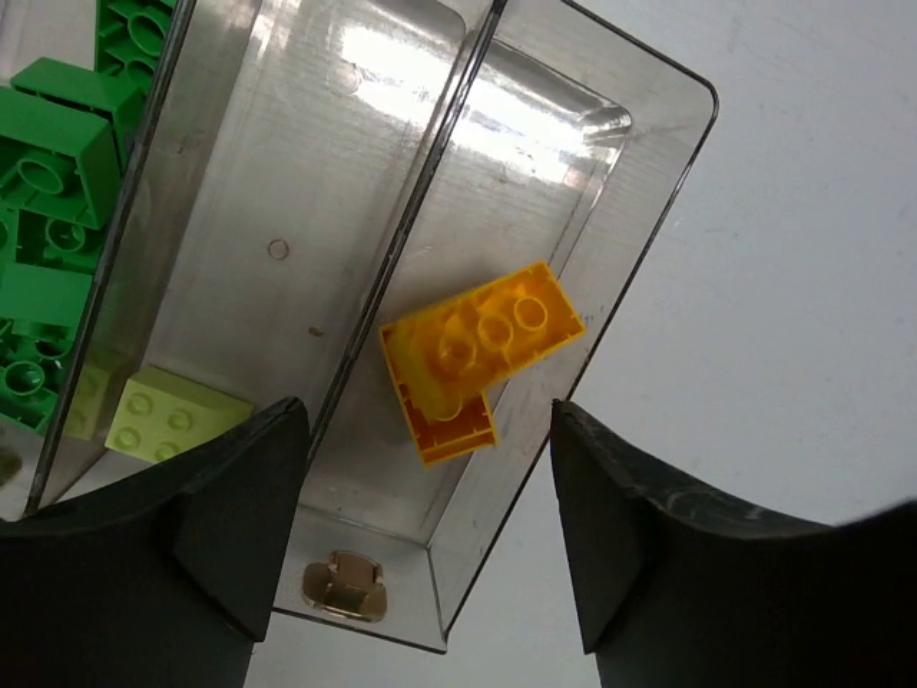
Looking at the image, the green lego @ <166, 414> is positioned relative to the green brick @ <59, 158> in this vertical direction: down.
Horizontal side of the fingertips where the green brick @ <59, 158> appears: left
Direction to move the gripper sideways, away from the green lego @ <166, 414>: right.
